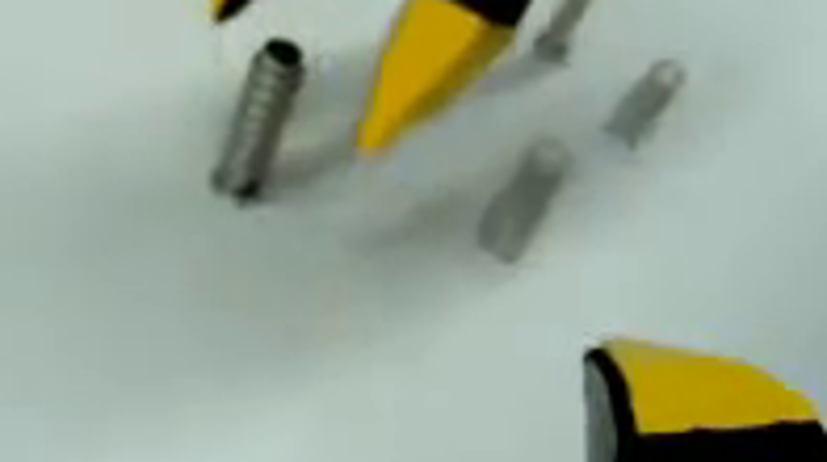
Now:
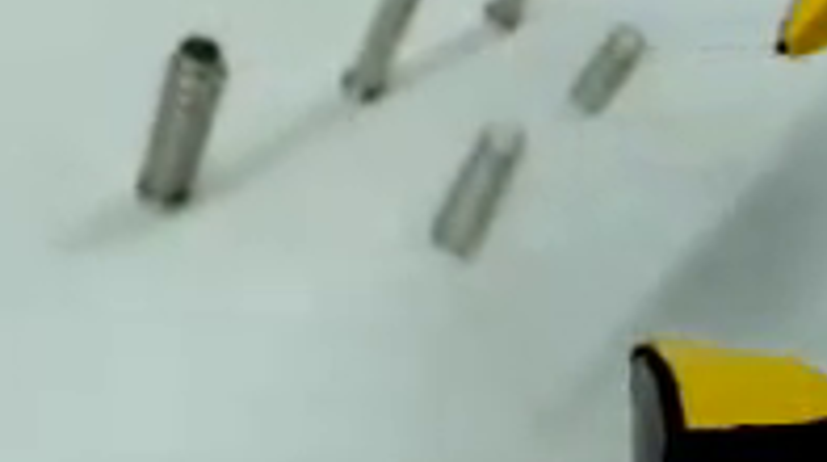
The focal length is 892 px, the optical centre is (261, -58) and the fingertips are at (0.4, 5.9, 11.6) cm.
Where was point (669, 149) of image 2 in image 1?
[708, 173]
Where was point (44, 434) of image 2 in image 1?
[100, 410]
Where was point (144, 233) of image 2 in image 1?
[209, 225]
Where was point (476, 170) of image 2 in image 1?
[522, 186]
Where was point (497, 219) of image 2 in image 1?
[540, 233]
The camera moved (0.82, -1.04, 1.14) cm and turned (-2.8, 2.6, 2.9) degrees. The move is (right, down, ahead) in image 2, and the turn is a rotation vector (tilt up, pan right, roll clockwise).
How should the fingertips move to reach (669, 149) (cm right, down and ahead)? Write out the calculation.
Same point in image 1: (708, 173)
Lens distortion: too large to triangulate
Estimated depth ≈ 31.2 cm
Right of the camera ≈ 15.7 cm
Down from the camera ≈ 8.0 cm
Offset = (right, down, depth) − fingertips = (15.7, 8.0, 31.2) − (0.4, 5.9, 11.6) = (15.3, 2.1, 19.6) cm
If I closed now, would that point be between the fingertips? no
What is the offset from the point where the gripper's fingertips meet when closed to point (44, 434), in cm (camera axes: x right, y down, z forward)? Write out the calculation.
Same point in image 1: (100, 410)
Lens distortion: too large to triangulate
Estimated depth ≈ 18.1 cm
Right of the camera ≈ -5.1 cm
Down from the camera ≈ 11.5 cm
Offset = (right, down, depth) − fingertips = (-5.1, 11.5, 18.1) − (0.4, 5.9, 11.6) = (-5.5, 5.6, 6.5) cm
If I closed now, would that point be between the fingertips? no
